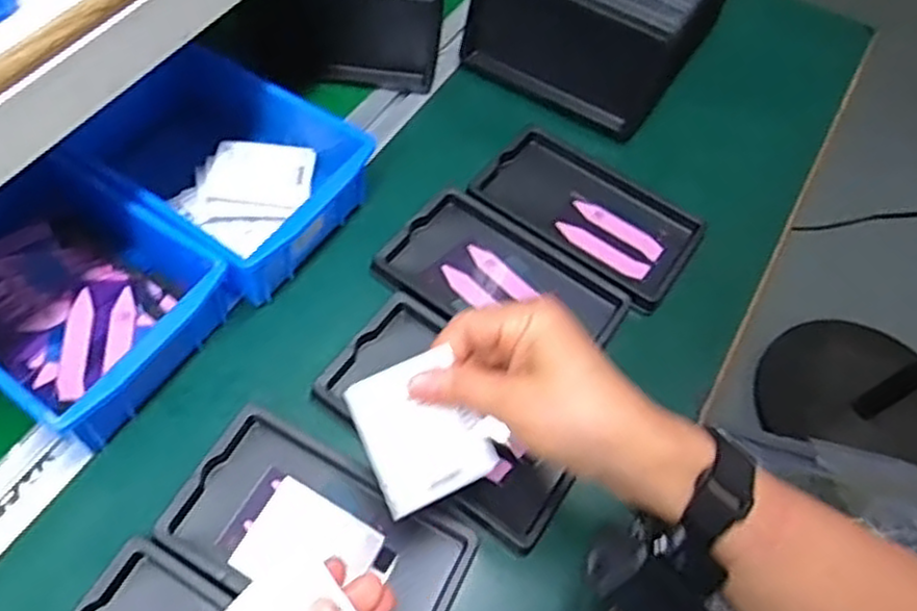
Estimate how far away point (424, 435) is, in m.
0.380
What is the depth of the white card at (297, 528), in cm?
42.8
